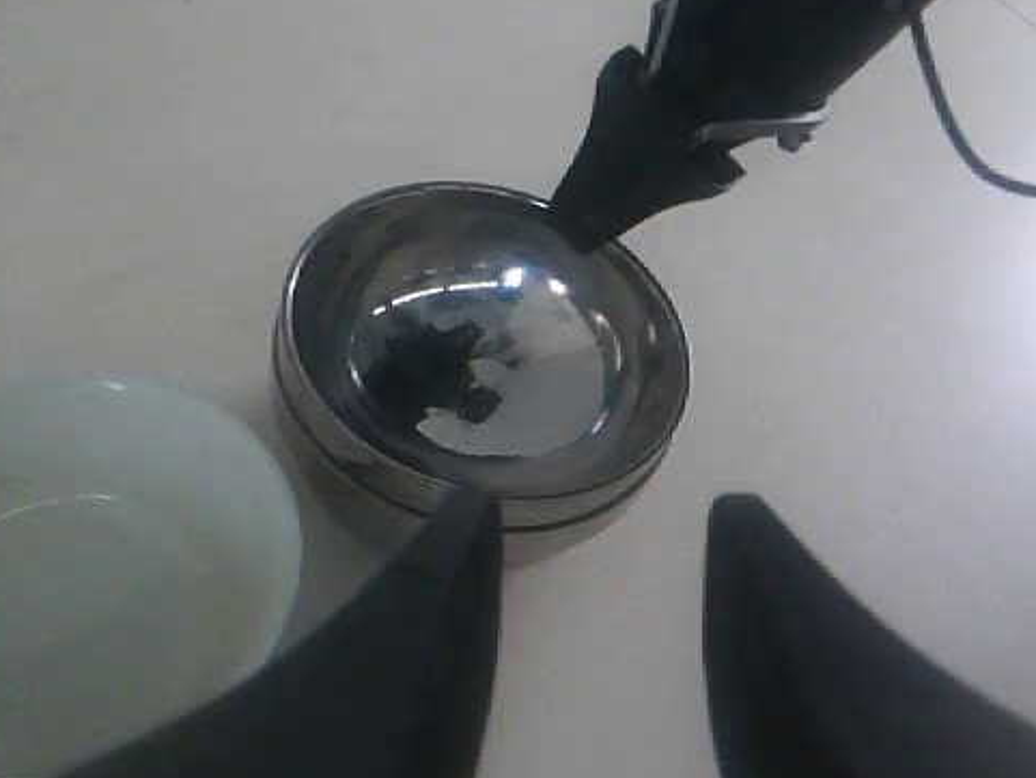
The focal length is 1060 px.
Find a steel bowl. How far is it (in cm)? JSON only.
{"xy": [457, 350], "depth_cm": 38.6}
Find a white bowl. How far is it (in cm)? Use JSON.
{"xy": [121, 526], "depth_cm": 35.1}
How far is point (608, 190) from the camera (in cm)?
35.6
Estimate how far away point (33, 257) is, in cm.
41.6
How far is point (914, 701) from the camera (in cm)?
7.5
